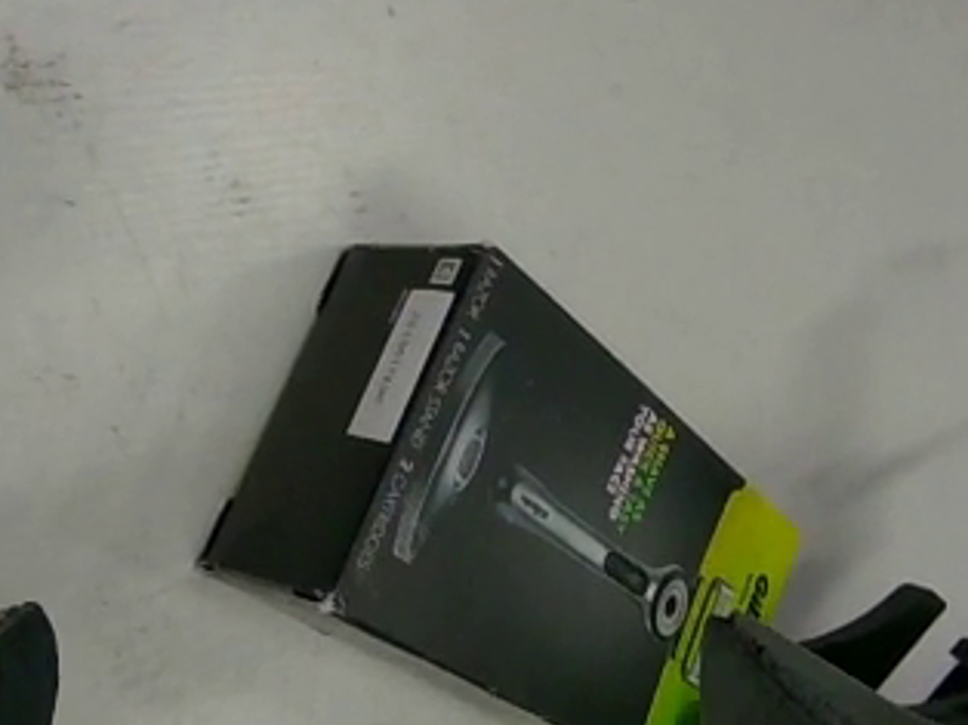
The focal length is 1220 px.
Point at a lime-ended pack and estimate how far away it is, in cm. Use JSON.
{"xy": [467, 485], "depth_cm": 29.6}
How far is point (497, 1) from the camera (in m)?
0.357
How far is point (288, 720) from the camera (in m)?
0.340
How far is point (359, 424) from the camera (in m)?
0.292
